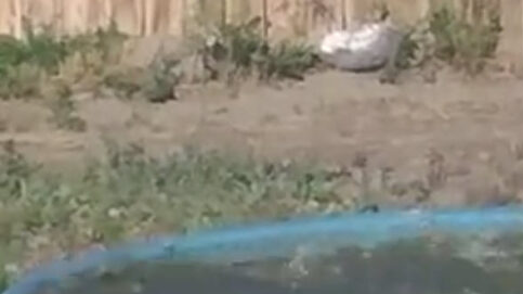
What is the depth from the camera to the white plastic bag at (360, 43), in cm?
1200.0
